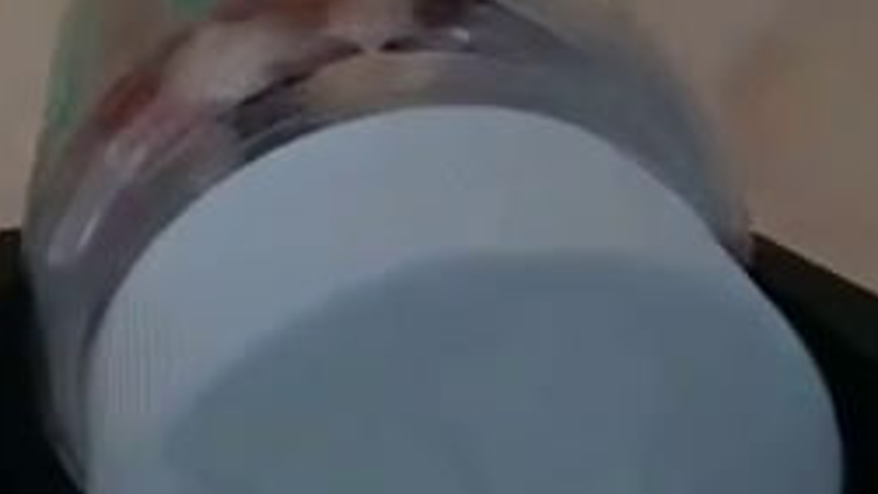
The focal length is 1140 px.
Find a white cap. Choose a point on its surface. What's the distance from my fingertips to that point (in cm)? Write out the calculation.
Where the fingertips would meet: at (385, 300), depth ≈ 11.0 cm
White cap: at (463, 457), depth ≈ 7.6 cm
Forward = object depth − fingertip depth = 7.6 − 11.0 = -3.4 cm
Right of the fingertips ≈ 0.2 cm
Down from the fingertips ≈ 0.5 cm
Total distance = √(forward² + right² + down²) = √((-3.4)² + 0.2² + 0.5²) = 3.4 cm
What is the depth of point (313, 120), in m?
0.085
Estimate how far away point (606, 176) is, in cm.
8.0
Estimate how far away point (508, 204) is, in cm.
7.4
